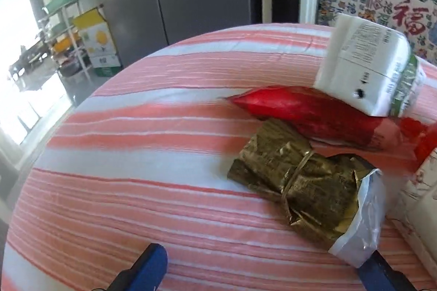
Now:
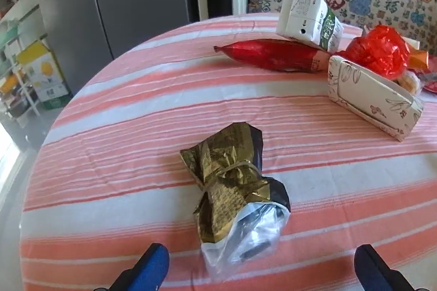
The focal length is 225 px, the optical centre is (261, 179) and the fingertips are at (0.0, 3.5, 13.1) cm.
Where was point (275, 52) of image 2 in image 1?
[316, 114]
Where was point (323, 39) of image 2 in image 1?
[395, 103]
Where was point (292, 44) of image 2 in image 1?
[344, 107]
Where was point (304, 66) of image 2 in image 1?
[359, 140]
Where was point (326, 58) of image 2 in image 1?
[394, 133]
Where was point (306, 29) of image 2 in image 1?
[366, 90]
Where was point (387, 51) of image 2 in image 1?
out of view
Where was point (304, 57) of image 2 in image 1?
[360, 128]
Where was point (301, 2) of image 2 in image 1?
[363, 35]
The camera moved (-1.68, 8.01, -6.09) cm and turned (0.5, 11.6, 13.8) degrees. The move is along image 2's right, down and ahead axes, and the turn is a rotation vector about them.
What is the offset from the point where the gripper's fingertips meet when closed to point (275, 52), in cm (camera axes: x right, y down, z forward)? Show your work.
Match in image 1: (316, 114)
Lens distortion: too large to triangulate
Depth by eye: about 19.3 cm
Right of the camera: about 1.4 cm
Down from the camera: about -12.4 cm
Offset = (right, down, depth) - fingertips = (1.4, -12.4, 19.3) - (0.0, 3.5, 13.1) = (1.4, -15.9, 6.2) cm
Between the fingers? no
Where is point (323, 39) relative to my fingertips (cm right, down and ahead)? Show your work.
Match in image 1: (395, 103)
Lens distortion: too large to triangulate
Depth by eye: about 17.7 cm
Right of the camera: about 5.9 cm
Down from the camera: about -13.2 cm
Offset = (right, down, depth) - fingertips = (5.9, -13.2, 17.7) - (0.0, 3.5, 13.1) = (5.9, -16.7, 4.6) cm
Between the fingers? no
